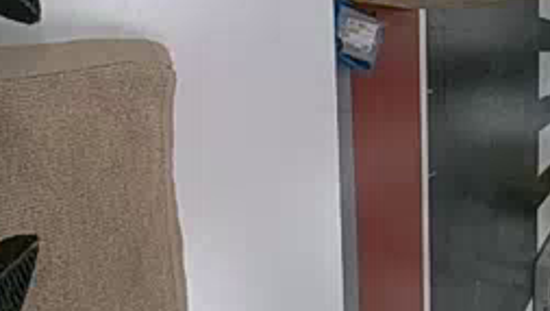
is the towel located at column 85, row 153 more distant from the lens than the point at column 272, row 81 No.
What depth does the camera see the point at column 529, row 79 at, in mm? 5458 millimeters.
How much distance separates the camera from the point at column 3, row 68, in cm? 19.4 centimeters.
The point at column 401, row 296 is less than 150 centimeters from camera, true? No.
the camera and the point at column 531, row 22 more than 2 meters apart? Yes.
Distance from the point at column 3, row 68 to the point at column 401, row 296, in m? 2.873 meters.
